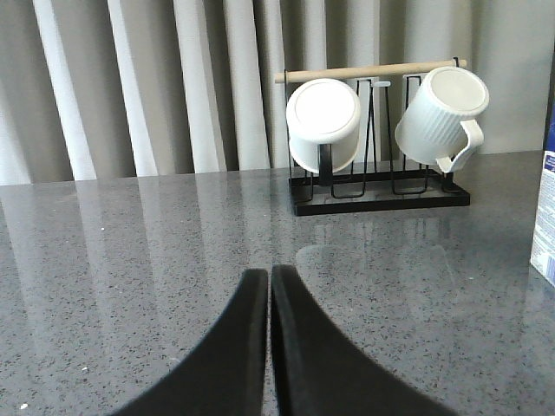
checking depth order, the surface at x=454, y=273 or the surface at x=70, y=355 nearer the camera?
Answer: The surface at x=70, y=355.
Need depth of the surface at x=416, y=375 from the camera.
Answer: 274 mm.
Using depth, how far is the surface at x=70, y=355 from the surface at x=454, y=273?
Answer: 324 mm.
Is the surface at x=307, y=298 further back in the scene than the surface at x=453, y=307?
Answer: No.
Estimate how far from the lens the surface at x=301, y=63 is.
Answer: 728 mm.
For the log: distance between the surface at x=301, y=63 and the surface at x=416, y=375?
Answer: 566 mm.
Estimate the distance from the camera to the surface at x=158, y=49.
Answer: 727 mm.
